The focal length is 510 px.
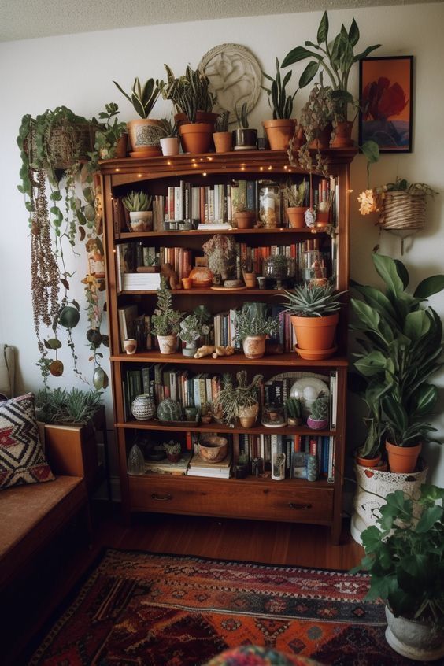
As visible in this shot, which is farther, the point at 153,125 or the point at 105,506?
the point at 105,506

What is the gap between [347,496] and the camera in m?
2.84

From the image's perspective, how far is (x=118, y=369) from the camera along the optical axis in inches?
104

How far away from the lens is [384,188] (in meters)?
2.43

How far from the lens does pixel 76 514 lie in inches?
101

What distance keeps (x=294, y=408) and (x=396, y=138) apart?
56.0 inches

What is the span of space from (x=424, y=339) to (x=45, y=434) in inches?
75.0

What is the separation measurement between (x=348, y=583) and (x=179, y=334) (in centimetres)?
141

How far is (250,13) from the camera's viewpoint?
248 centimetres

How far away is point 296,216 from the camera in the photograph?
2428 millimetres

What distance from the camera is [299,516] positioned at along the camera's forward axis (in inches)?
101

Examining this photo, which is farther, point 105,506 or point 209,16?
point 105,506

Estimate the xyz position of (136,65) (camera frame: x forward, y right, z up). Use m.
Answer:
(2.66, -0.45, 1.40)

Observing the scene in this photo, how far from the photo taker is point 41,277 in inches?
110

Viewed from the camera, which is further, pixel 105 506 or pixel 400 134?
pixel 105 506

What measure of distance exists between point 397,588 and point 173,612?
0.93 meters

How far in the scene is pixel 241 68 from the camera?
8.39 feet

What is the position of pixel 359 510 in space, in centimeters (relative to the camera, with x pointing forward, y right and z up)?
(254, 69, -89)

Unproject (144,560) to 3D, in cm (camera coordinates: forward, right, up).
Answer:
(246, -38, -110)

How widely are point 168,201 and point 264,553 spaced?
1.84 meters

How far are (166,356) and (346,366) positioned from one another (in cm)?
91
